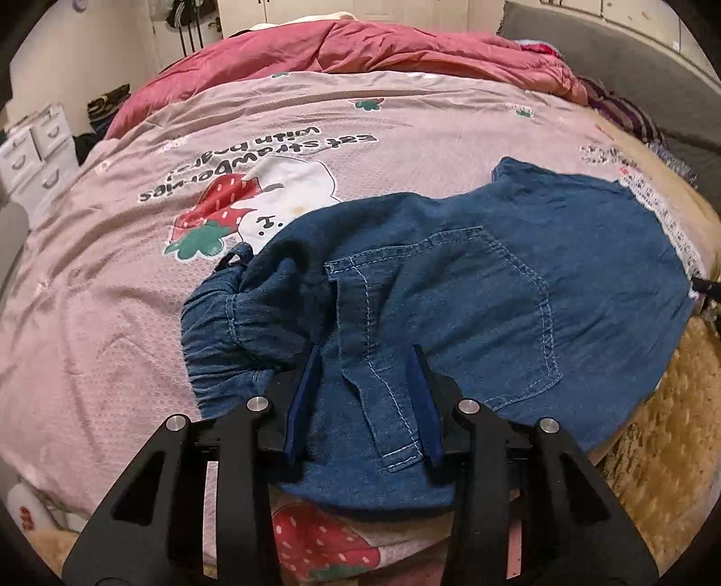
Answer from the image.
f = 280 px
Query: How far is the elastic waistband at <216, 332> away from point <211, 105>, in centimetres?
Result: 46.2
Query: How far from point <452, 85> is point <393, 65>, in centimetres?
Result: 31.4
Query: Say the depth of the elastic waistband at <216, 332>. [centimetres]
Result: 9.5
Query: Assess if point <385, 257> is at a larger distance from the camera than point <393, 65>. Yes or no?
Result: No.
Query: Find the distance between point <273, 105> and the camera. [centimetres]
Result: 35.7
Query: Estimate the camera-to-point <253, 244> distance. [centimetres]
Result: 17.4
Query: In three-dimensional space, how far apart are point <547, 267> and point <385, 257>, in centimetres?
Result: 10.2
